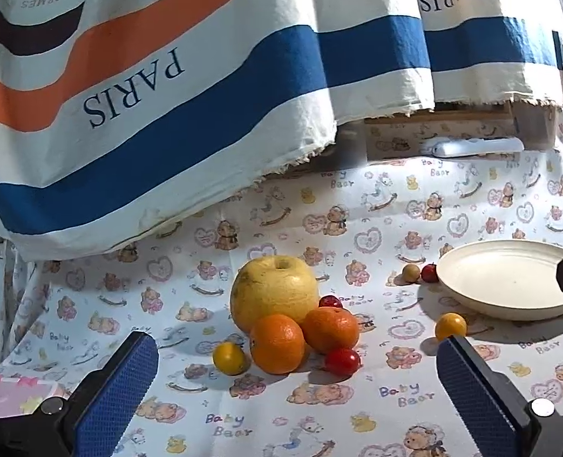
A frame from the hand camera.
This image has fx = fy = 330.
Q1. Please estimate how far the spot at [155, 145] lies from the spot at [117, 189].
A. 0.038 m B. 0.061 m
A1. B. 0.061 m

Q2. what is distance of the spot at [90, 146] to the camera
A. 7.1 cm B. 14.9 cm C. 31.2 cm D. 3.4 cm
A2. C. 31.2 cm

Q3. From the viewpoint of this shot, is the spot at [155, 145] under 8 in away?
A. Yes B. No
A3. B. No

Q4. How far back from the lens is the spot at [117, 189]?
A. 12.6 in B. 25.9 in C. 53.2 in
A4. A. 12.6 in

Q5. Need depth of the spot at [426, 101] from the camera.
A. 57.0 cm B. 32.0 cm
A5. B. 32.0 cm

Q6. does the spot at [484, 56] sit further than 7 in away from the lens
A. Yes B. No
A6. A. Yes

